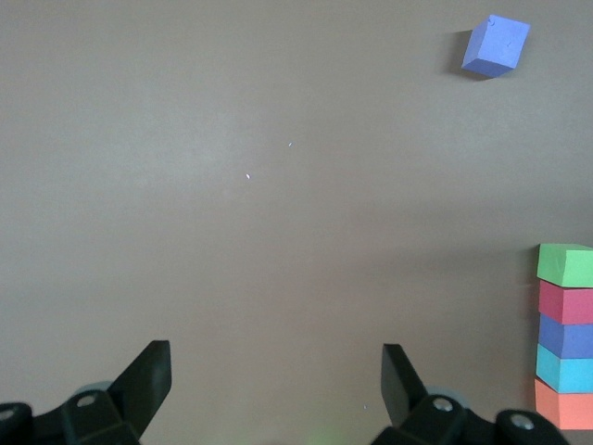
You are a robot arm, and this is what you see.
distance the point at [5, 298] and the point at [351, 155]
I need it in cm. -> 68.2 cm
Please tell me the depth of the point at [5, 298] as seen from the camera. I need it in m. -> 0.658 m
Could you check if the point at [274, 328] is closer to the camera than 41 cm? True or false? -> false
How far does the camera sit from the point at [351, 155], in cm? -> 60.4 cm
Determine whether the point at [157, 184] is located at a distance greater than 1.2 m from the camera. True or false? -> false
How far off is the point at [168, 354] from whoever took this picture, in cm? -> 16.3 cm
